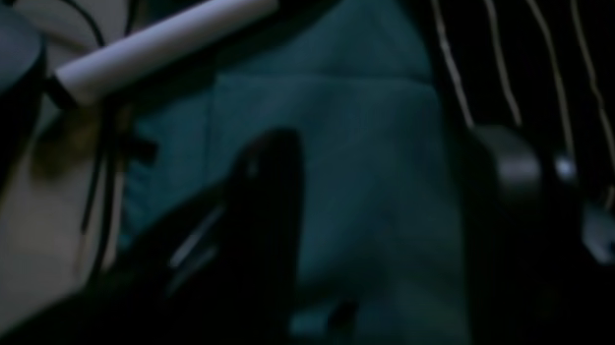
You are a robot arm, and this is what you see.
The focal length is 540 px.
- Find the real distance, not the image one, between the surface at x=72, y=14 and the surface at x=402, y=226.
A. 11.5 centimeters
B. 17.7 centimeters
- B. 17.7 centimeters
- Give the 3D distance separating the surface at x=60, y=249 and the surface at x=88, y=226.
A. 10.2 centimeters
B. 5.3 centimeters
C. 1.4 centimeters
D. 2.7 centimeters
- C. 1.4 centimeters
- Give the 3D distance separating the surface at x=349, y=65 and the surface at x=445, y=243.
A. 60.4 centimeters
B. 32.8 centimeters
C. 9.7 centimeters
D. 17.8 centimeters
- C. 9.7 centimeters
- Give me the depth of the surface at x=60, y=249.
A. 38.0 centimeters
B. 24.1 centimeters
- B. 24.1 centimeters
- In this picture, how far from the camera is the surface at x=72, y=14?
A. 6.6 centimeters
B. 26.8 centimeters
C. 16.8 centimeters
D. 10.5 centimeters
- B. 26.8 centimeters
